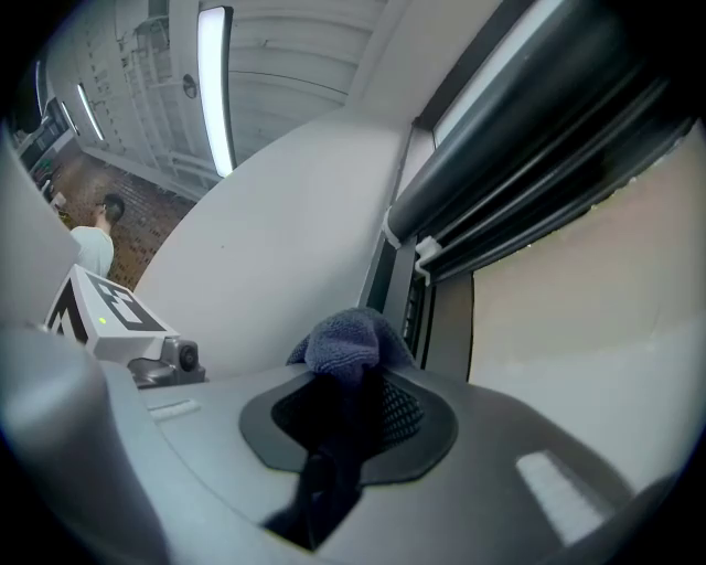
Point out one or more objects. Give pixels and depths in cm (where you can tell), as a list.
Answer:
- cloth (348, 341): 8.5 cm
- person (93, 238)

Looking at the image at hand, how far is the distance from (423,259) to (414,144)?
49.6 centimetres

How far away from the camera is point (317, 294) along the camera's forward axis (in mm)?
195

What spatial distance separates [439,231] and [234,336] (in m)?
0.220

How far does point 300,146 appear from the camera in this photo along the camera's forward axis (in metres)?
0.290

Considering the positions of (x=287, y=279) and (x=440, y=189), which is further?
(x=287, y=279)

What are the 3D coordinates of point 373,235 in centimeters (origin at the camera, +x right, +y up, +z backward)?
(3.0, 6.8, -25.7)

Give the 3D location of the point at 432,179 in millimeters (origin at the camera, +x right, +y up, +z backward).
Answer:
(61, 77, -112)

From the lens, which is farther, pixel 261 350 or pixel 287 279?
pixel 287 279

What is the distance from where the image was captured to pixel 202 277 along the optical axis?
15.4 cm

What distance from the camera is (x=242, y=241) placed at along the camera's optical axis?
18.5 cm

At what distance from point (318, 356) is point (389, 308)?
84 millimetres

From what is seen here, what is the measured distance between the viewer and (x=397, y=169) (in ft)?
1.216

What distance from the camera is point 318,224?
0.758 ft

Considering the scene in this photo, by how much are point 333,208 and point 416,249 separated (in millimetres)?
166

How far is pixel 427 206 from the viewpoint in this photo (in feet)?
0.416

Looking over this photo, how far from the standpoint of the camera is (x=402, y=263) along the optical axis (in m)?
0.156

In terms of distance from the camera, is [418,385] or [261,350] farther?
[261,350]
